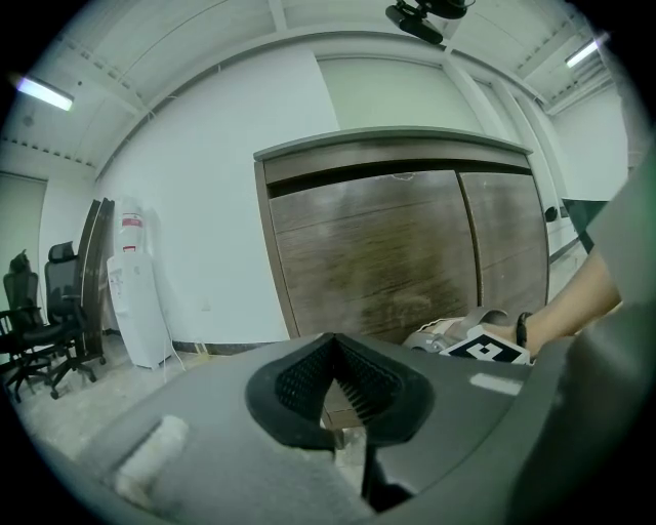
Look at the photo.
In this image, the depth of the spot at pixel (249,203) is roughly 79.9 centimetres.
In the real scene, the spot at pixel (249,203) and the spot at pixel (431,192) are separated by 87.1 centimetres, point to point.
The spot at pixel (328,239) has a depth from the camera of 24.7 centimetres.
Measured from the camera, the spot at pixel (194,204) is 80.8 centimetres away.
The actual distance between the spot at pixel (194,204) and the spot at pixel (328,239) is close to 111.0 centimetres.
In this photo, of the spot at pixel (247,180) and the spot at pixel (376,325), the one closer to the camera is the spot at pixel (376,325).
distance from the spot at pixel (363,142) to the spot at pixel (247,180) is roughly 81.3 centimetres
